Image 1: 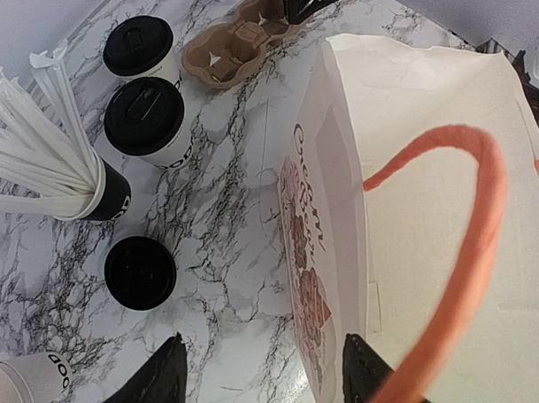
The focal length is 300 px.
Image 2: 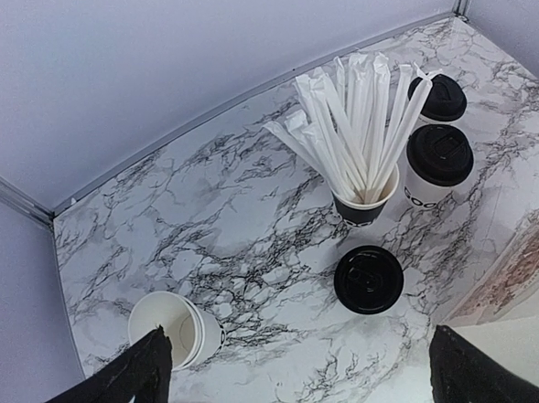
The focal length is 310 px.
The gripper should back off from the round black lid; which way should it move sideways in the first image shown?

right

